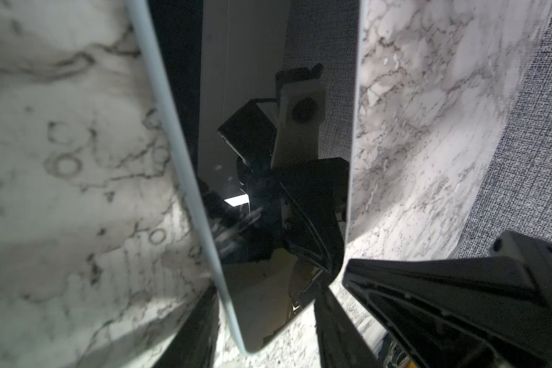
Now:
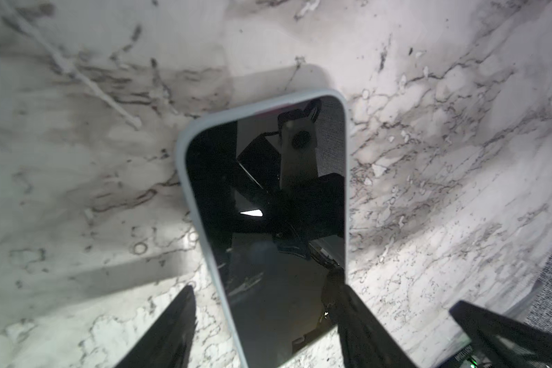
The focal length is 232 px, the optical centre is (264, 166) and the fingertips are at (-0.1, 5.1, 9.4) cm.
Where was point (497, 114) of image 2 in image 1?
[458, 61]
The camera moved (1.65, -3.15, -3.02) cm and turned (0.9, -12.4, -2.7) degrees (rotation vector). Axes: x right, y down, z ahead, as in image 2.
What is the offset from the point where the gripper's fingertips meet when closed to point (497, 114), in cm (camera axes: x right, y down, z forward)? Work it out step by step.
Same point in image 1: (458, 61)
Lens distortion: small
Corrected for the turn = (458, 61) rotated by (-0.9, 12.4, 2.7) degrees = (568, 52)
Disparity in x = 568 − 497 = 71 px
Pixels from centre = 568 − 264 = 304 px
Depth = (focal length × move right − pixels from centre × move ahead) / disparity = (232 × 1.65 − 304 × (-3.02)) / 71 = (382.8 − (-918.08)) / 71 = 1300.88 / 71 = 18.3 cm
Right of the camera ≈ 18.4 cm
Down from the camera ≈ -3.9 cm
From the fingertips = (right, down, depth) − fingertips = (18.4, -3.9, 18.3) − (-0.1, 5.1, 9.4) = (18.5, -9.0, 8.9) cm
If I closed now, would that point be between the fingertips? no
